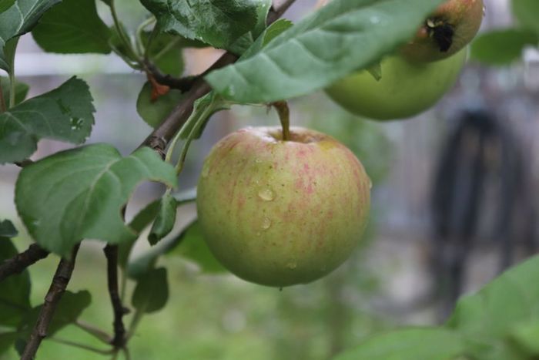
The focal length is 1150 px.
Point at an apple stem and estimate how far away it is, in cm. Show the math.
Pixel: (283, 118)
Endpoints: (279, 101), (288, 140)
Size in pixels = sqrt((288 - 279)^2 + (140 - 101)^2) = 40 px
Real size ≈ 1.7 cm
Depth = focal length * real size / size in pixels = 1150 * 1.7 / 40 = 48.9 cm
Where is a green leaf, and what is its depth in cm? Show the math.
Pixel: (83, 193)
Endpoints: (21, 217), (168, 164)
Size in pixels = sqrt((168 - 21)^2 + (217 - 164)^2) = 156 px
Real size ≈ 5.4 cm
Depth = focal length * real size / size in pixels = 1150 * 5.4 / 156 = 39.8 cm
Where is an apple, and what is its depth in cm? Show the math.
Pixel: (281, 204)
Endpoints: (198, 200), (367, 209)
Size in pixels = sqrt((367 - 198)^2 + (209 - 200)^2) = 169 px
Real size ≈ 7.0 cm
Depth = focal length * real size / size in pixels = 1150 * 7.0 / 169 = 47.6 cm
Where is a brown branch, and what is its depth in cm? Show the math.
Pixel: (115, 297)
Endpoints: (109, 244), (121, 348)
Size in pixels = sqrt((121 - 109)^2 + (348 - 244)^2) = 105 px
Real size ≈ 4.4 cm
Depth = focal length * real size / size in pixels = 1150 * 4.4 / 105 = 48.2 cm
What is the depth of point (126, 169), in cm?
40.3
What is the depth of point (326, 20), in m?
0.39
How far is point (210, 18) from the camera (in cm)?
44.4
